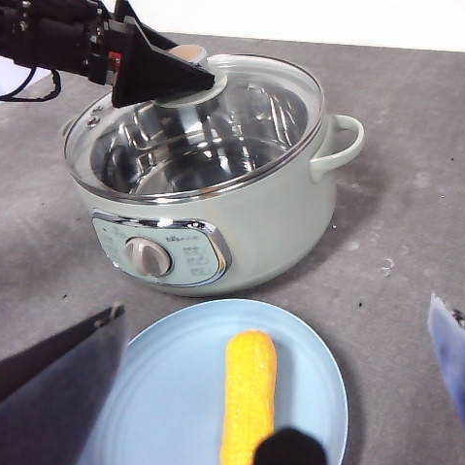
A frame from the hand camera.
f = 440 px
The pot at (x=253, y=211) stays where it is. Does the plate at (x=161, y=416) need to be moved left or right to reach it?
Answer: right
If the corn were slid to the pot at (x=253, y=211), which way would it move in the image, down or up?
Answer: up
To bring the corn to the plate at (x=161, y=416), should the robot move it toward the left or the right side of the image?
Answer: left
